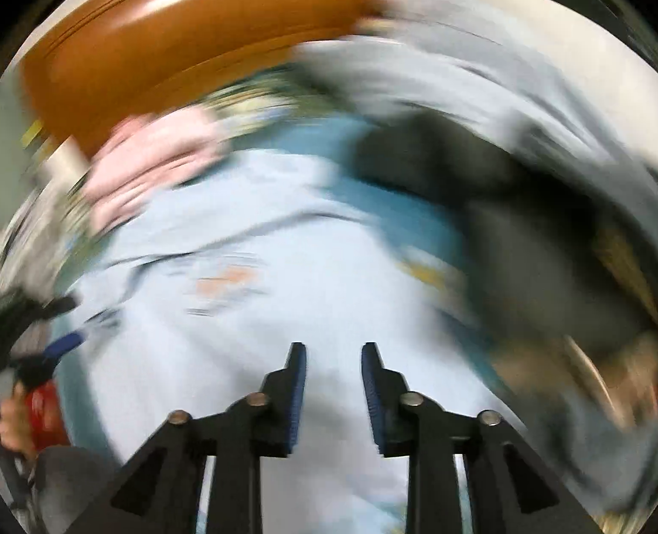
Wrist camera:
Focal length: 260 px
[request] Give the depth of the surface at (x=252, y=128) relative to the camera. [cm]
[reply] 48.1 cm
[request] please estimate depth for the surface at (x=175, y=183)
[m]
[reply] 0.386 m
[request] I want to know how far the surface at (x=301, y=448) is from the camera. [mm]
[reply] 190 mm
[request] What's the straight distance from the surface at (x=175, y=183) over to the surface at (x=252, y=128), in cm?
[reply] 20.3 cm
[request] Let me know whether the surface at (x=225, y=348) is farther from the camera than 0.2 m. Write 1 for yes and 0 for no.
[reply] 1
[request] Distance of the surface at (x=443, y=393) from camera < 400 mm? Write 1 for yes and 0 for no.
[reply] 1
